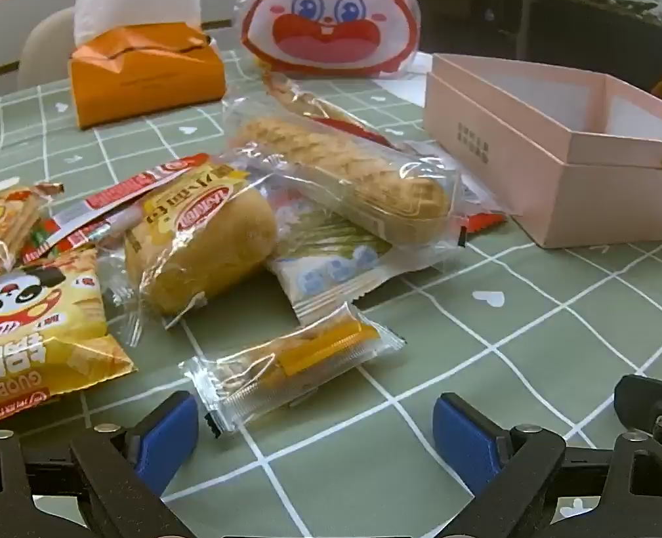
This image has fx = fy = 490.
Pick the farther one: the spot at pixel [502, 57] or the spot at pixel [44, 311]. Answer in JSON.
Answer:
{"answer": "spot at pixel [502, 57]"}
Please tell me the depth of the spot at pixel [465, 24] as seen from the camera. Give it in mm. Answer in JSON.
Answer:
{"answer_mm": 2136}
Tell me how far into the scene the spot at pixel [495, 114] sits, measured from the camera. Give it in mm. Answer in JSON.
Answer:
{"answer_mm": 285}
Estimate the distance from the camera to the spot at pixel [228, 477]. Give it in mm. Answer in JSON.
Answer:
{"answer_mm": 138}
